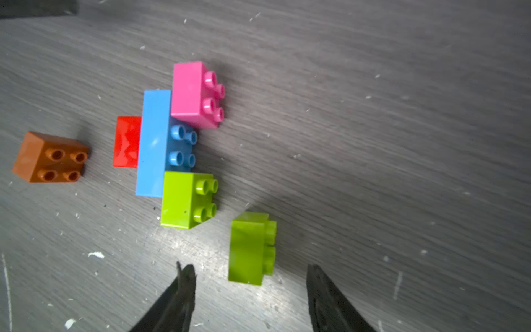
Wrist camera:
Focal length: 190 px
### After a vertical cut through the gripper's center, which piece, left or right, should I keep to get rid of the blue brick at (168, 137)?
right

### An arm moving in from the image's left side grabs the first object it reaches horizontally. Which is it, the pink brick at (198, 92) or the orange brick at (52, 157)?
the orange brick

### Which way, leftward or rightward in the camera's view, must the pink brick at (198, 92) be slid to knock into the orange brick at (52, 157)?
leftward

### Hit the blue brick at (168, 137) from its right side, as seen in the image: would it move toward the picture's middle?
no

